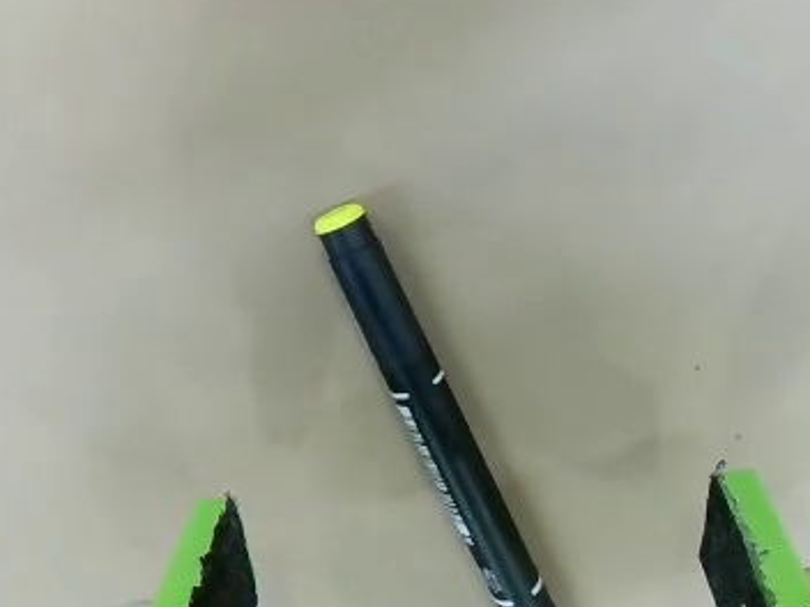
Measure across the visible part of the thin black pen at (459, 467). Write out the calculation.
Actual size ≈ 1.1 cm
Endpoints: (434, 480), (484, 456)
Size in pixels = √((484 − 434)² + (480 − 456)²) = 55 px
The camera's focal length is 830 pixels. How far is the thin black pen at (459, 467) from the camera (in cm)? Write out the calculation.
Depth = focal length × actual size / size in pixels = 830 × 1.1 / 55 = 16.6 cm
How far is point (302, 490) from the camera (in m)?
0.169
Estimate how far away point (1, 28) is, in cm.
14.5
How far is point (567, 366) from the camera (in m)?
0.157
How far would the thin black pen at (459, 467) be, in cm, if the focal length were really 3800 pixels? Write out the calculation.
Depth = focal length × actual size / size in pixels = 3800 × 1.1 / 55 = 76.0 cm
